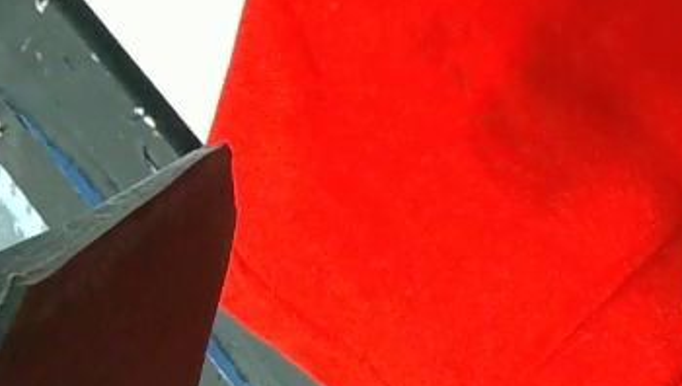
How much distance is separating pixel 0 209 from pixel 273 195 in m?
0.201

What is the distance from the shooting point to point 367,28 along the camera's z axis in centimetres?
18.1

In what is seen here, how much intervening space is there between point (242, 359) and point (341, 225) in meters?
0.099

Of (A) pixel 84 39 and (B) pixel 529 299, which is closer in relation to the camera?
(B) pixel 529 299

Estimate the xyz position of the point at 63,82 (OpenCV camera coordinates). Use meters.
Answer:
(-0.091, -0.038, 0.298)

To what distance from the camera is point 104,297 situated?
0.353ft

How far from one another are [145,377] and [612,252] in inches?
3.56

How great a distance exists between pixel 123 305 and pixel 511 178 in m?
0.088

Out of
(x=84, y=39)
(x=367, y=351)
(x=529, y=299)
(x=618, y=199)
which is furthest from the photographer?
(x=84, y=39)

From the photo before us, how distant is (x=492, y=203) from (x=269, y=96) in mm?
63

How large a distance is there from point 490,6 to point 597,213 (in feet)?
0.149

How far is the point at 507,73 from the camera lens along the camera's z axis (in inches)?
6.29

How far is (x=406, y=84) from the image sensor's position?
18.1cm

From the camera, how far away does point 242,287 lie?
256 millimetres

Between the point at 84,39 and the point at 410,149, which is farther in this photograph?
the point at 84,39

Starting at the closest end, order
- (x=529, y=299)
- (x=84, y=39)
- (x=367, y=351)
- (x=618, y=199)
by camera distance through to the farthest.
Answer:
(x=618, y=199) < (x=529, y=299) < (x=367, y=351) < (x=84, y=39)

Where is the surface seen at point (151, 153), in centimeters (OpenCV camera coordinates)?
(-5.9, -1.3, 28.0)

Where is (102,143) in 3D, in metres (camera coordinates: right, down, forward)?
(-0.079, -0.017, 0.299)

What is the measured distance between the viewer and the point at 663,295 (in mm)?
158

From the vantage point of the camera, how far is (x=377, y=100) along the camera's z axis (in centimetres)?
18.9

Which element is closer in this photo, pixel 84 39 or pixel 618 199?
pixel 618 199

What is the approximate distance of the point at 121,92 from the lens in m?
0.273

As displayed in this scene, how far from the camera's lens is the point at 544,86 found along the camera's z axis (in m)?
0.155
